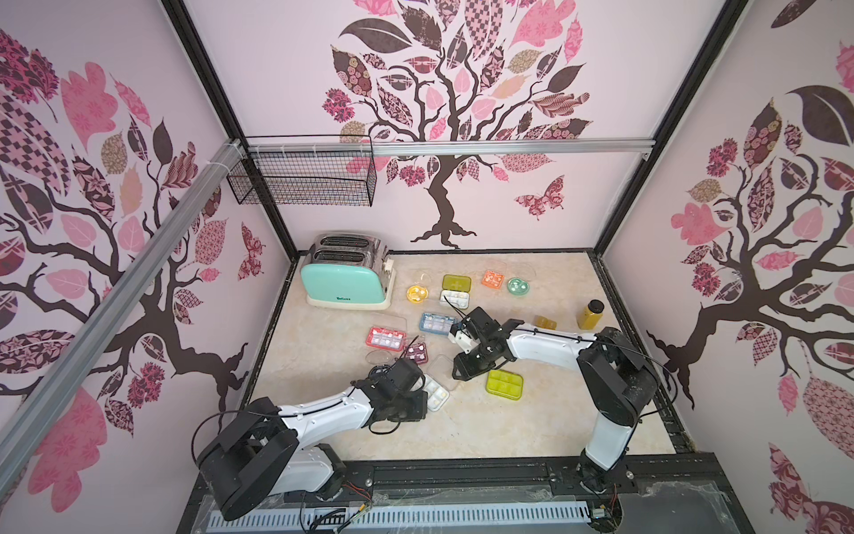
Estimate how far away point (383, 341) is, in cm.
98.6
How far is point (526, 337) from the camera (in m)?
0.634
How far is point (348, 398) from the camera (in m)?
0.579
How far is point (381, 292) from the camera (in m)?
1.008
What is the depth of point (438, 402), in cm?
86.1
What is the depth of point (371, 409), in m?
0.594
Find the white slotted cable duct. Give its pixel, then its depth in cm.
(268, 521), 70.7 cm
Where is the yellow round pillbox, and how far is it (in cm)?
(417, 294), 109.3 cm
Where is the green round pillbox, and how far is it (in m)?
(517, 286), 1.126 m
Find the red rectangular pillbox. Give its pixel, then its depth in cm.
(379, 337), 98.9 cm
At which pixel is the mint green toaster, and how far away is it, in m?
(344, 270), 0.979 m
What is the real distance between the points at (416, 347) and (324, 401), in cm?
44.7
